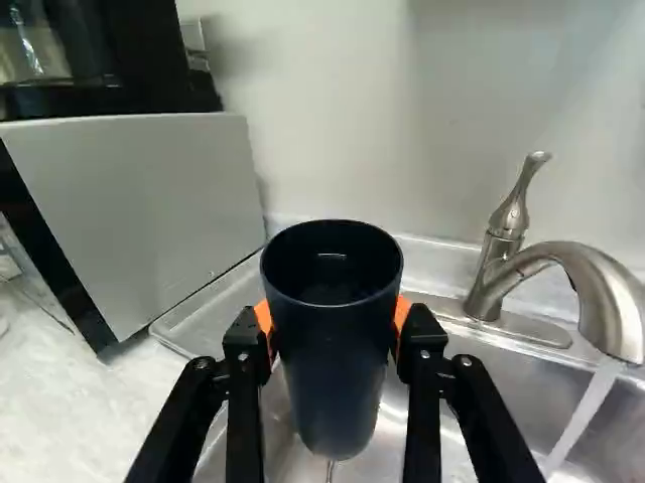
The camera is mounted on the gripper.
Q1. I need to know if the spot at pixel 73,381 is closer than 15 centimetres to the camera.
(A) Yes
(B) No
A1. B

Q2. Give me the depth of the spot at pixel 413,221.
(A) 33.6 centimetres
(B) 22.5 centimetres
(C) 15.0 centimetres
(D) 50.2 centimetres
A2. D

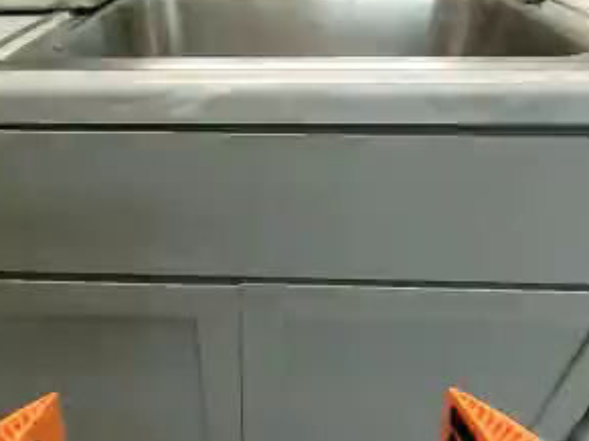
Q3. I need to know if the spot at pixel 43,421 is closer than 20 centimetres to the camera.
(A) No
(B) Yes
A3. B

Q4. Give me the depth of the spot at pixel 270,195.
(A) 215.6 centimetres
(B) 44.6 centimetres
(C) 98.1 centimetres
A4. B

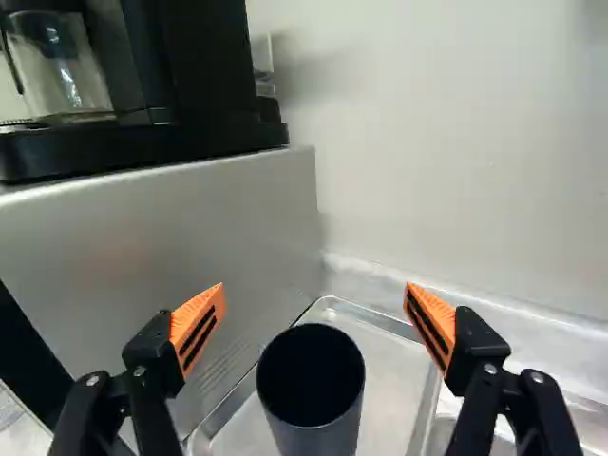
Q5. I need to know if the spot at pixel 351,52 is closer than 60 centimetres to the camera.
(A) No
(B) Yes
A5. B

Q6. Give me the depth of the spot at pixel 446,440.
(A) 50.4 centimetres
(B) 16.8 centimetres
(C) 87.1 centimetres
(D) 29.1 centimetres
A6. D

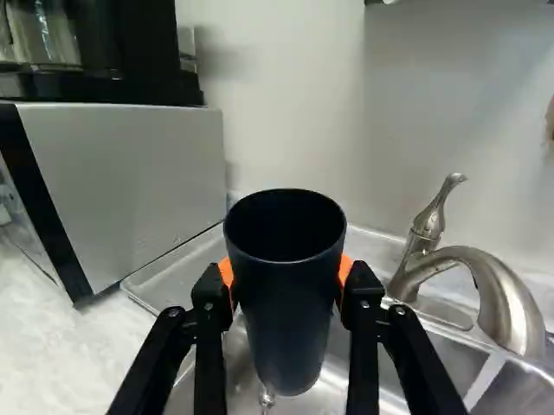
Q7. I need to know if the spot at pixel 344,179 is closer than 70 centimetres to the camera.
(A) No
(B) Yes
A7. B

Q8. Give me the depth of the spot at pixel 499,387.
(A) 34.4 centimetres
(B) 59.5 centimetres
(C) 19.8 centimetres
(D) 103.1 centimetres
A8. A

